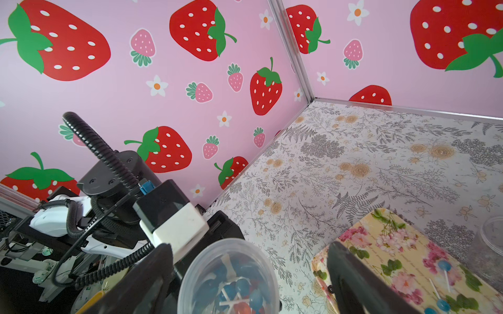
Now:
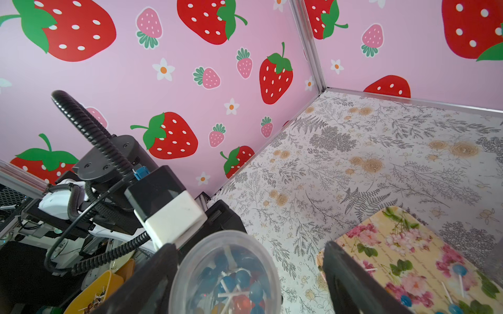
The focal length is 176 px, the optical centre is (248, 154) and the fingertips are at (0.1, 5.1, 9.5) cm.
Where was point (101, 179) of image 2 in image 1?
[107, 193]
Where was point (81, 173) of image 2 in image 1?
[86, 188]
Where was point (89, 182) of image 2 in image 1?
[96, 197]
